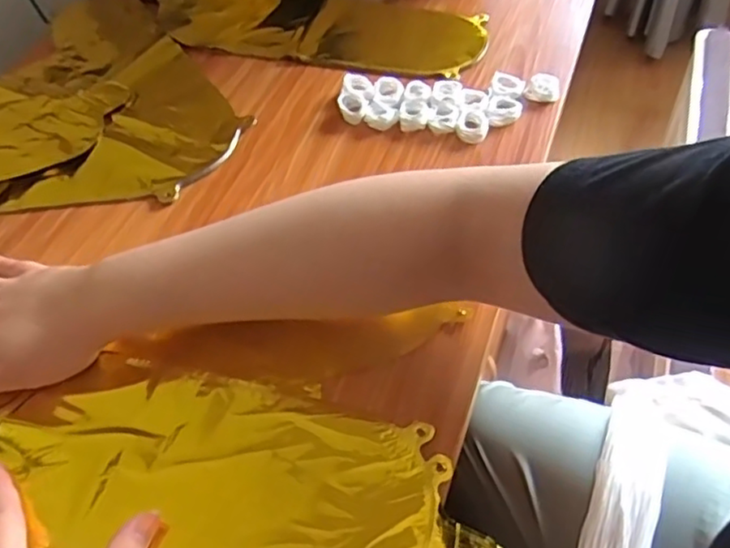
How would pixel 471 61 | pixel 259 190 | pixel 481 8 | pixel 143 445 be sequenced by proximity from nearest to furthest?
pixel 143 445, pixel 259 190, pixel 471 61, pixel 481 8

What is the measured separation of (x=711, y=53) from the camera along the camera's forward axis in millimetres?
1149

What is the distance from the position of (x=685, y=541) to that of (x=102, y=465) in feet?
1.478

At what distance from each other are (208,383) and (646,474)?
40.0 centimetres

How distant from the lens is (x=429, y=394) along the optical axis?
406mm

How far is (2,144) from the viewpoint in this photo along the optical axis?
56.5cm

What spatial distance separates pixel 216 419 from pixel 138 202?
0.219 m

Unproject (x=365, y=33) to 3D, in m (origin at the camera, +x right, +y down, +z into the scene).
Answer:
(0.000, -0.245, 0.659)

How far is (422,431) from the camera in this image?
1.271ft

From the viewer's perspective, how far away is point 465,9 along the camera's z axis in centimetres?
68.1

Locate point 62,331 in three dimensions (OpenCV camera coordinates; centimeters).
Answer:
(-19.1, 3.6, 40.9)

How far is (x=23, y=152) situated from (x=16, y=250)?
104 millimetres

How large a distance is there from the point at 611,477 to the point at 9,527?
463mm

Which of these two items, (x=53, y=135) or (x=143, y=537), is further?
(x=53, y=135)

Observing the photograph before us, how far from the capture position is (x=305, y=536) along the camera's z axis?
353 millimetres

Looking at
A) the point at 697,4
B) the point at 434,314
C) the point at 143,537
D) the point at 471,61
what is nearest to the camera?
the point at 143,537

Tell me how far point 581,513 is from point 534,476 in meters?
0.050

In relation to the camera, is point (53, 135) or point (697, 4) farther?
point (697, 4)

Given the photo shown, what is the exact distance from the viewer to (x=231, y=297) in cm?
40.6

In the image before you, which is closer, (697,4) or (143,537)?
(143,537)

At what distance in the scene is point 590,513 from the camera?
561 millimetres

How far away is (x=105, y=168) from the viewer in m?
0.554

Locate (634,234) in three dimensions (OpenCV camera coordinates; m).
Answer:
(0.127, -0.019, 0.305)
